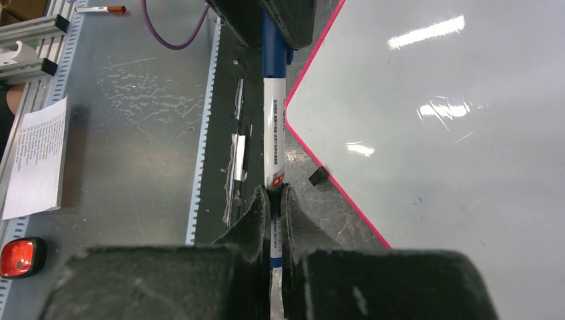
Input: how far the spot at pixel (138,45) from the spot at pixel (280,205)
Use m. Round it.
Output: 0.58 m
Input: Which is farther out, the spot at pixel (440,145) or the spot at pixel (341,103)?
Output: the spot at pixel (341,103)
Input: Depth reading at the spot at pixel (498,18), in m? Round it.
Output: 0.20 m
Input: Please estimate how far the spot at pixel (498,18) lies from the spot at pixel (446,160). Use m. Round it.
Output: 0.11 m
